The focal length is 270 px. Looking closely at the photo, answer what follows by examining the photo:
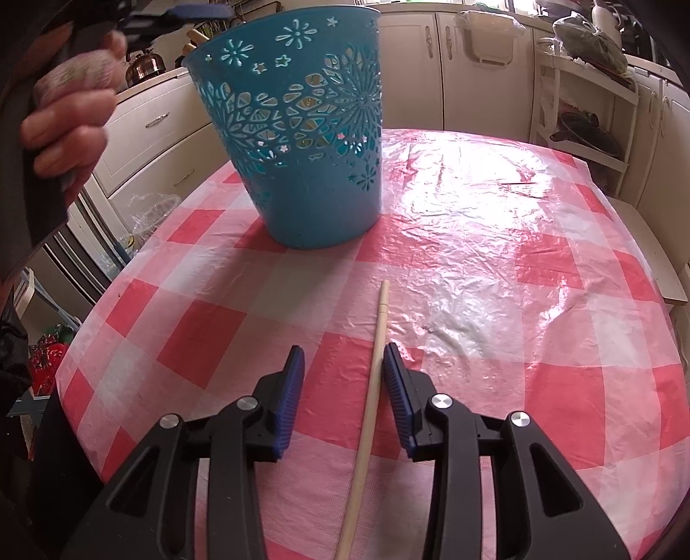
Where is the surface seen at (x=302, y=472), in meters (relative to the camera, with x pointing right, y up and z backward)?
(-0.019, -0.082, -0.096)

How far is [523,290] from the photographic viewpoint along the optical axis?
13.8 centimetres

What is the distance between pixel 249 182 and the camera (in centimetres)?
16.0

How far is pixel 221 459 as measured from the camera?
5.3 cm

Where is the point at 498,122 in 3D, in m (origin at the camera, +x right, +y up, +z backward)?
(0.609, 0.657, -0.767)

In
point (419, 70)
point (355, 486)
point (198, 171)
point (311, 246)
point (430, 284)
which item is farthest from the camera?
point (198, 171)

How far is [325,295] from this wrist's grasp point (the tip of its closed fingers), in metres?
0.05

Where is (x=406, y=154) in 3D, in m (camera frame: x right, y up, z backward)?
(0.073, 0.159, -0.280)

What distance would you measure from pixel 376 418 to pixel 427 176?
22.7 cm

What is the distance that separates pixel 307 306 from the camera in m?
0.16

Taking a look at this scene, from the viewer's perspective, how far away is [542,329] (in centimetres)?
11.8

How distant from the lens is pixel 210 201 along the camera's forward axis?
0.28 meters

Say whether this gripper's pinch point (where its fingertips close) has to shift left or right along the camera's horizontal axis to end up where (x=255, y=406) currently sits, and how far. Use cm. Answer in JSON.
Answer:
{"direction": "left", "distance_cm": 3.0}

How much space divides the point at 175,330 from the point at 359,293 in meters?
0.13

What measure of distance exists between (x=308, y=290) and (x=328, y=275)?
16mm

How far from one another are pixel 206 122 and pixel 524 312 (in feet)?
4.97

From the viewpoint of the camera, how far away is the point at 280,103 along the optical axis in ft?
0.34

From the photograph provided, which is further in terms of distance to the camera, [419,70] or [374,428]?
[419,70]

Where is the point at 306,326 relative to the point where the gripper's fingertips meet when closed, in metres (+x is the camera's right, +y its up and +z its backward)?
(-0.023, 0.015, -0.021)

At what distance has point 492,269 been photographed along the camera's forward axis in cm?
15.4

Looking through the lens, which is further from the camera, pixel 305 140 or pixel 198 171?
pixel 198 171

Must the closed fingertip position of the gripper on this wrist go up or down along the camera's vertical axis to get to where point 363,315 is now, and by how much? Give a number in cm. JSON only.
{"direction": "up", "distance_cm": 2.1}

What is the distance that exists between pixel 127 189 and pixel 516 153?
1242 mm

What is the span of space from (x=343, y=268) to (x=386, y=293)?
36mm

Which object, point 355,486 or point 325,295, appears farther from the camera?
point 325,295

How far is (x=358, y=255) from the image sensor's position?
0.598 ft

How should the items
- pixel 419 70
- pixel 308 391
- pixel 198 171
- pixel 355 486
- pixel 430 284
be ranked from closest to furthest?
pixel 355 486 < pixel 308 391 < pixel 430 284 < pixel 419 70 < pixel 198 171
